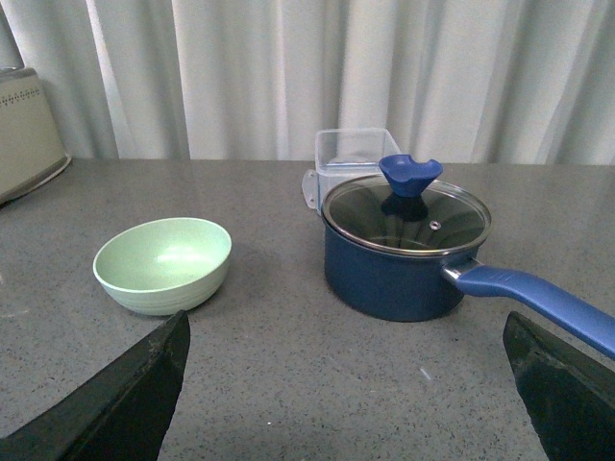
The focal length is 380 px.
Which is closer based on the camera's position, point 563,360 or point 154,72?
point 563,360

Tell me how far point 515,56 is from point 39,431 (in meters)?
0.844

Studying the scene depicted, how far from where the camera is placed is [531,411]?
8.9 cm

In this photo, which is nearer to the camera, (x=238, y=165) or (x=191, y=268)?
(x=191, y=268)

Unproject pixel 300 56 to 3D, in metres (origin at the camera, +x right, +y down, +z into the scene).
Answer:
(-0.013, -0.312, 0.663)

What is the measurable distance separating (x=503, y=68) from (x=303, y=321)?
2.001ft

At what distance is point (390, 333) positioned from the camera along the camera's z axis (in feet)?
1.184

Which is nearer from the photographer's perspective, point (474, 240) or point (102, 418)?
point (102, 418)

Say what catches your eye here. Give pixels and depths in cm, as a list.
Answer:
- green bowl (163, 264): 43.6 cm

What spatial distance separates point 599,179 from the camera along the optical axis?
68.8 cm

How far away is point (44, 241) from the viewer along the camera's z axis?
50.6 centimetres

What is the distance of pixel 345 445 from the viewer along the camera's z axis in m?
0.269

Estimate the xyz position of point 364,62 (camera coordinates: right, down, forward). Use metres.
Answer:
(0.099, -0.300, 0.663)

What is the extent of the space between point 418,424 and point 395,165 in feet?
0.755

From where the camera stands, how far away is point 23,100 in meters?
0.613

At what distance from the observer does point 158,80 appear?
0.710 metres

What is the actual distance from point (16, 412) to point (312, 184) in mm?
473

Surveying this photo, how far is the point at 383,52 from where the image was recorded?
2.151ft
